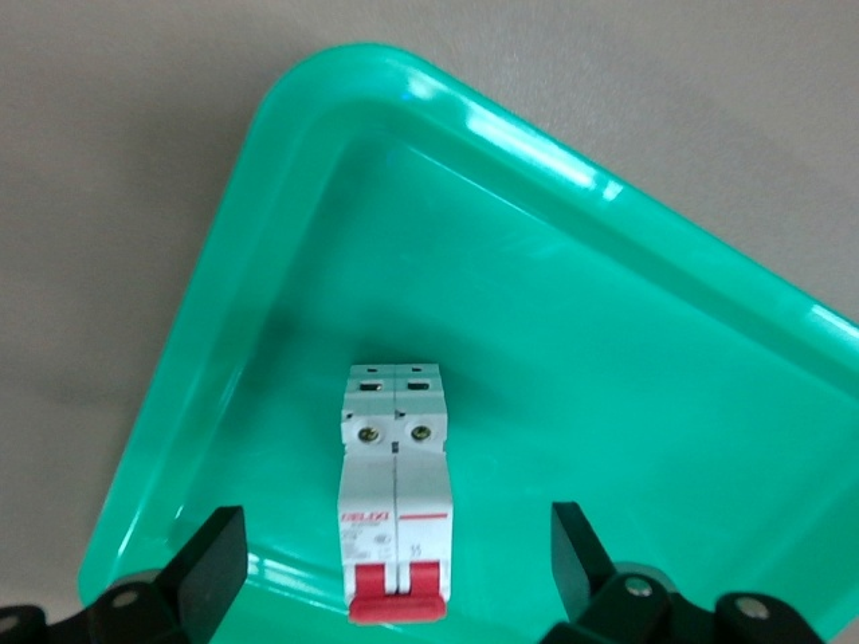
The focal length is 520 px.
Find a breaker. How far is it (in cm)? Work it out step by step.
Position in the image: (395, 490)
Opposite edges: (338, 494), (451, 494)
Size in the image = 451 - 338 = 113 px
Actual size ≈ 3.5 cm
Depth = focal length * actual size / size in the image = 520 * 3.5 / 113 = 16.1 cm
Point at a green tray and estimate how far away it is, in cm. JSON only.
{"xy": [644, 336], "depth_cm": 21.2}
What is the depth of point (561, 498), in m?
0.24
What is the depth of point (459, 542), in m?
0.25
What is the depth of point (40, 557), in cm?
23.9
